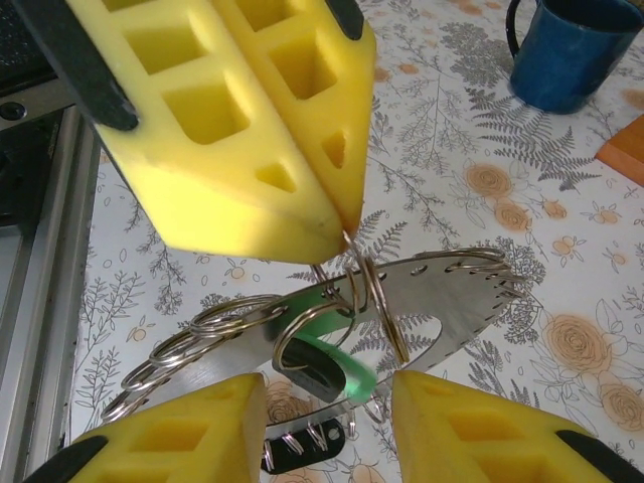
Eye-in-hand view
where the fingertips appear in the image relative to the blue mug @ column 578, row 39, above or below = Below
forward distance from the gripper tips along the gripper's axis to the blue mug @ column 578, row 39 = 30 centimetres
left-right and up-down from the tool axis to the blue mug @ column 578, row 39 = Right by 22 centimetres / up by 9 centimetres
